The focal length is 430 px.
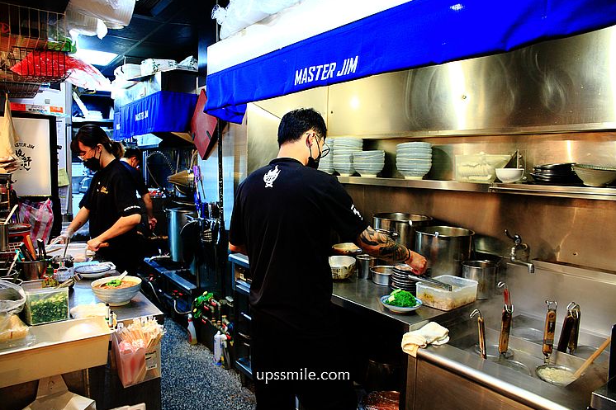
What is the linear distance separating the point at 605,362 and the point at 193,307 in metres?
3.49

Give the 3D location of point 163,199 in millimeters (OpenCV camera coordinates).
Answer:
(-2045, -83, 6078)

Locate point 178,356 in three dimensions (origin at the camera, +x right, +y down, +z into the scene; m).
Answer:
(-1.21, 1.42, 4.00)

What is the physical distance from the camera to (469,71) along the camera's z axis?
274 centimetres

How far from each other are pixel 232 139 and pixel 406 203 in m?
1.91

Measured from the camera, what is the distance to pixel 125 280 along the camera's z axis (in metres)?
2.36

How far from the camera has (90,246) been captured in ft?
10.6

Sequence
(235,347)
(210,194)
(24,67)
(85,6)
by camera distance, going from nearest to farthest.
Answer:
(85,6) < (24,67) < (235,347) < (210,194)

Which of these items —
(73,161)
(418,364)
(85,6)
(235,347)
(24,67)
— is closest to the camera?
(418,364)

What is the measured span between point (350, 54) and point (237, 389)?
2654 mm

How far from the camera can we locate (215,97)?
343cm

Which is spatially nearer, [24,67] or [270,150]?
[24,67]

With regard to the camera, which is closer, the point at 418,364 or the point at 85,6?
the point at 418,364

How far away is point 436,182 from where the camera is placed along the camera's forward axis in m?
2.71

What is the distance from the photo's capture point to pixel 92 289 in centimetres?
238

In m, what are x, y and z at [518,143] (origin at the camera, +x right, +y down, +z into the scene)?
(1.24, -0.36, 2.56)

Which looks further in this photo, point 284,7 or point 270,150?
point 270,150

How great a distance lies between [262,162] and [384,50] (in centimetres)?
205

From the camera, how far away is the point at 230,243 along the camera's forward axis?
2.36 meters

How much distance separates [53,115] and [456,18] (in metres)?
4.44

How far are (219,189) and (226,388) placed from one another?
1.92m

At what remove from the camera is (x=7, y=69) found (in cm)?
293

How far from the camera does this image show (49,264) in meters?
2.37
